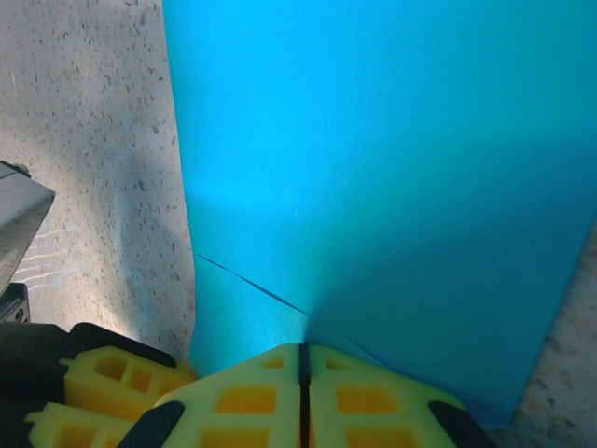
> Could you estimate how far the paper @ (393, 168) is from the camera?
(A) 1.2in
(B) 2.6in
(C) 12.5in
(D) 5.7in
(B)
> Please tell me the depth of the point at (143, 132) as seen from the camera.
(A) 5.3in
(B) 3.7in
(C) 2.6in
(A)
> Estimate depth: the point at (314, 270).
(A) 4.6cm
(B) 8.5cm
(B)
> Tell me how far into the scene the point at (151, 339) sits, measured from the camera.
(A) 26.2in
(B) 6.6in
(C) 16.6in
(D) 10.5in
(B)
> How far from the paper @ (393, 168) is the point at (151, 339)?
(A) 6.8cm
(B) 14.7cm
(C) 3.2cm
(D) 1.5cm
(B)
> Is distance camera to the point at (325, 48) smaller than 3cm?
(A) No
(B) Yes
(A)
